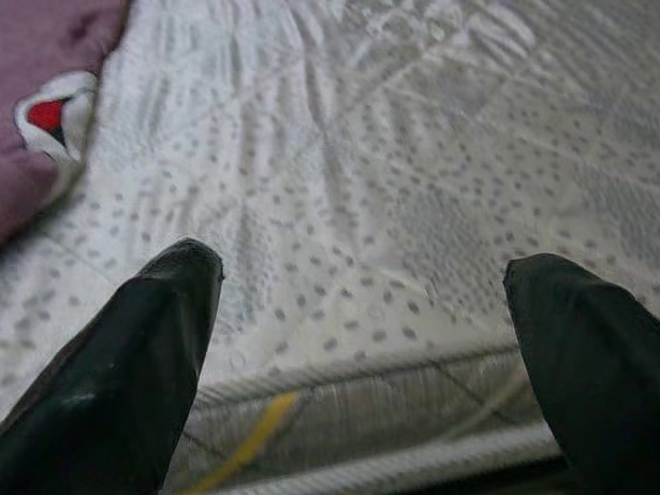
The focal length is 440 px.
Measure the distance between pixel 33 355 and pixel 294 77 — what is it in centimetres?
32.5

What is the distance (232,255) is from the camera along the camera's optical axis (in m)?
0.29

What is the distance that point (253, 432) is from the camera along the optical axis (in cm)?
23.0

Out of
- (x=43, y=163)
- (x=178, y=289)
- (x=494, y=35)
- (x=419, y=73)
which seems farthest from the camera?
(x=494, y=35)

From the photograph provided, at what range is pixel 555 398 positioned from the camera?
82 millimetres

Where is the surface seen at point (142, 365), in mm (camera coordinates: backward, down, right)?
(-62, 17, -27)

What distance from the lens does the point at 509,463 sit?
0.929ft

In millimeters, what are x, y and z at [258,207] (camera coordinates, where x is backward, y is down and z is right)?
(-315, -29, -52)

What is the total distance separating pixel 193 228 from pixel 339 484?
0.617ft

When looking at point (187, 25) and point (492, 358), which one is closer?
point (492, 358)

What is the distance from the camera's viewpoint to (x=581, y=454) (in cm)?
7.5

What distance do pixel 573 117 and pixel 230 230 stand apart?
13.40 inches

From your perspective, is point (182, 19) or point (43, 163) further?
point (182, 19)

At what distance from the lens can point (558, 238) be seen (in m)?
0.31

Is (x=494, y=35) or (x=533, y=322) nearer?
(x=533, y=322)

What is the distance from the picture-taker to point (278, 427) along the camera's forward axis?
0.763 ft

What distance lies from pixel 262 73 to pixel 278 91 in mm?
37

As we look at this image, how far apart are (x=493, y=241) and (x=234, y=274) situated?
0.588 feet

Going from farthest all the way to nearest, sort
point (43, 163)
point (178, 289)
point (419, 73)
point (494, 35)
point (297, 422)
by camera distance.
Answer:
1. point (494, 35)
2. point (419, 73)
3. point (43, 163)
4. point (297, 422)
5. point (178, 289)

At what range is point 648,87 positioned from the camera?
1.511 ft

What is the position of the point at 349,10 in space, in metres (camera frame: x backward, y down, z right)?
(-0.540, -0.294, 0.024)

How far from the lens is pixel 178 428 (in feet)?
0.26

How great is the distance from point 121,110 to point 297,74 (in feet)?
0.55
